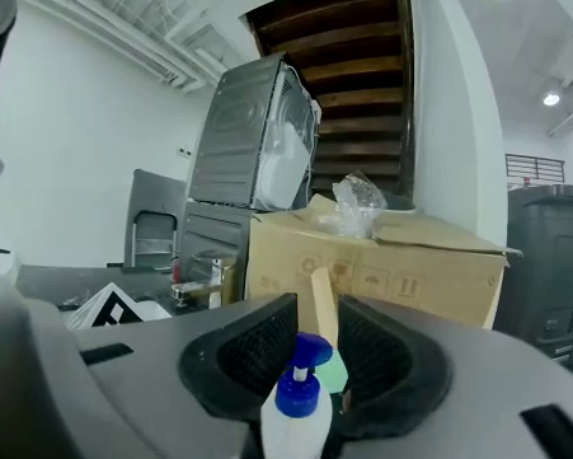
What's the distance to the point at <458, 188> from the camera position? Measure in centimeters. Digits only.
52
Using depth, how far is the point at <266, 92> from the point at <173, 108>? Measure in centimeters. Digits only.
200
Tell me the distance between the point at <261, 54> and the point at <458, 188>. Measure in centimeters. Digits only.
196
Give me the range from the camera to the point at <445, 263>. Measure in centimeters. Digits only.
24
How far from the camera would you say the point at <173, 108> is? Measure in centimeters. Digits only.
204
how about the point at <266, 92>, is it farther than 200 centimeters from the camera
nope
